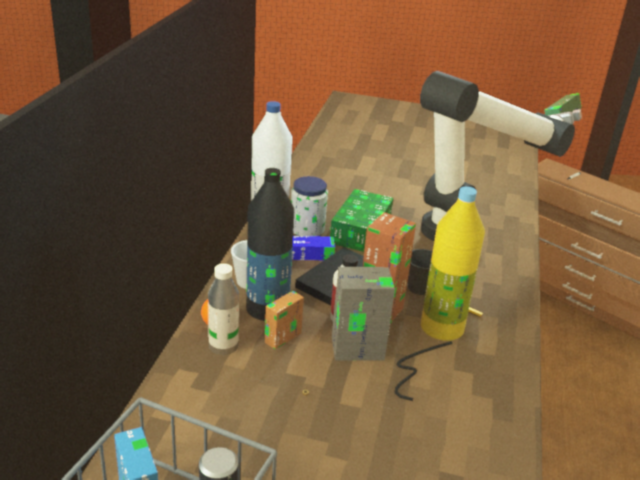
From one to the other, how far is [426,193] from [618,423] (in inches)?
55.05

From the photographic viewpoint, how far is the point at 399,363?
1414mm

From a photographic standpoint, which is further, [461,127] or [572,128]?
[572,128]

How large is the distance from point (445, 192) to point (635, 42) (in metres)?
1.86

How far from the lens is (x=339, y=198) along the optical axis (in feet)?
6.42

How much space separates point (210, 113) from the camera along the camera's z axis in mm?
2284

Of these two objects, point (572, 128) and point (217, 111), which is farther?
point (217, 111)

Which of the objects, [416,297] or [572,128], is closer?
[416,297]

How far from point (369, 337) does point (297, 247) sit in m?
0.36

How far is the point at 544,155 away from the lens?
4.29 m

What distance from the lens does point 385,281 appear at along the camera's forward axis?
1356 mm

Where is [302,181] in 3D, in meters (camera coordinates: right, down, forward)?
(-0.041, -0.135, 1.752)

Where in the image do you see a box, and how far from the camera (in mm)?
(564,105), 2097 mm

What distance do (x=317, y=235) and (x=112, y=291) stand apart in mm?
516

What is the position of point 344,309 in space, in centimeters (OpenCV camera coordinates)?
(4.4, 12.4, 135.4)

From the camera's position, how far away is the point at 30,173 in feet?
4.56

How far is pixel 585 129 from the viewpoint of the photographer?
13.817ft

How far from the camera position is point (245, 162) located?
274.5 centimetres
